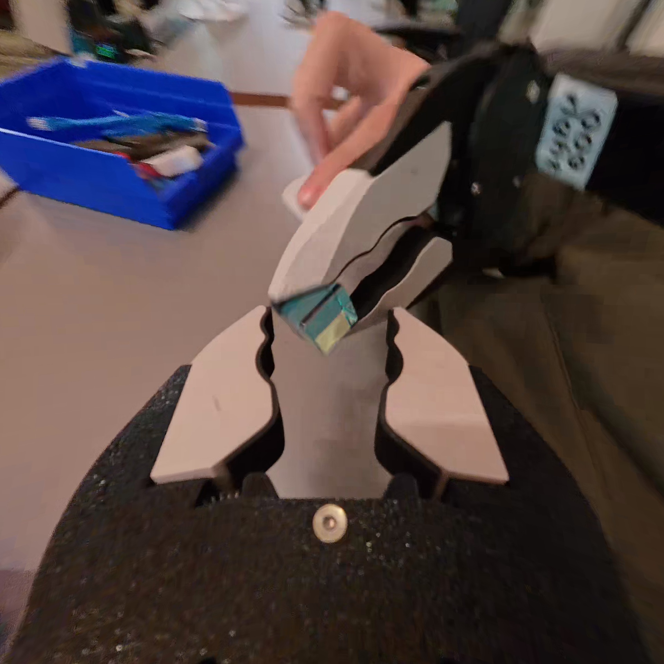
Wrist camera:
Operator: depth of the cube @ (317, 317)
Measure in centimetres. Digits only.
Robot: 11.7
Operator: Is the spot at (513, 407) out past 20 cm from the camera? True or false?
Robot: False.
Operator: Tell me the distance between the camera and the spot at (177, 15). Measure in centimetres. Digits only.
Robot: 88.7
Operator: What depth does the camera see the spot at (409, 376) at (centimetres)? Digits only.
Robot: 8.6
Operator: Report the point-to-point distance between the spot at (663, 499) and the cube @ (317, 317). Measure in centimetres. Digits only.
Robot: 23.9
